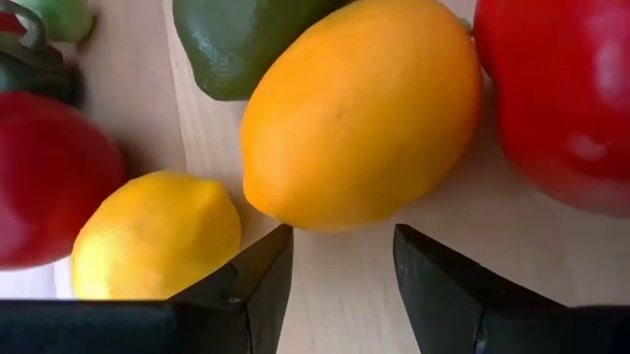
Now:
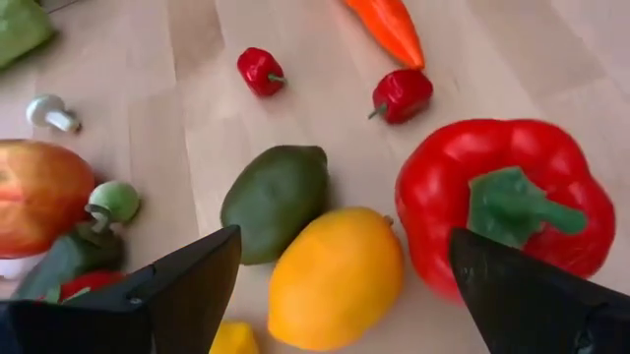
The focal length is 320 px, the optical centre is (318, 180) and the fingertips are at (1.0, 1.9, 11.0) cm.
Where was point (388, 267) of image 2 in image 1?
[458, 94]
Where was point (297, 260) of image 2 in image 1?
[290, 76]
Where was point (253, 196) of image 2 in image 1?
out of view
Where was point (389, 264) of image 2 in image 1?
[460, 88]
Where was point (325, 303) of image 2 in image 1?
[331, 151]
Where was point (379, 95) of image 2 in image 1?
out of view
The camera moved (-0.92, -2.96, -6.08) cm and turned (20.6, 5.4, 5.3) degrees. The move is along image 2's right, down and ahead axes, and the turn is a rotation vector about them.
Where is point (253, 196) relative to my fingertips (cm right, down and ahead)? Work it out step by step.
In image 1: out of view, so can't triangulate
Estimated depth ≈ 17.2 cm
Right of the camera = (x − centre x) × depth ÷ focal length = (253 − 318) × 17.2 ÷ 320 = -3.5 cm
Down from the camera = (y − centre y) × depth ÷ focal length = (196 − 180) × 17.2 ÷ 320 = 0.9 cm
From the fingertips = (right, down, depth) − fingertips = (-3.5, 0.9, 17.2) − (1.0, 1.9, 11.0) = (-4.5, -1.0, 6.2) cm
Between the fingers? no
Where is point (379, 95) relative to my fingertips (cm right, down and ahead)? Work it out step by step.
In image 1: out of view, so can't triangulate
Estimated depth ≈ 20.7 cm
Right of the camera = (x − centre x) × depth ÷ focal length = (379 − 318) × 20.7 ÷ 320 = 3.9 cm
Down from the camera = (y − centre y) × depth ÷ focal length = (95 − 180) × 20.7 ÷ 320 = -5.5 cm
From the fingertips = (right, down, depth) − fingertips = (3.9, -5.5, 20.7) − (1.0, 1.9, 11.0) = (2.9, -7.4, 9.7) cm
Between the fingers? no
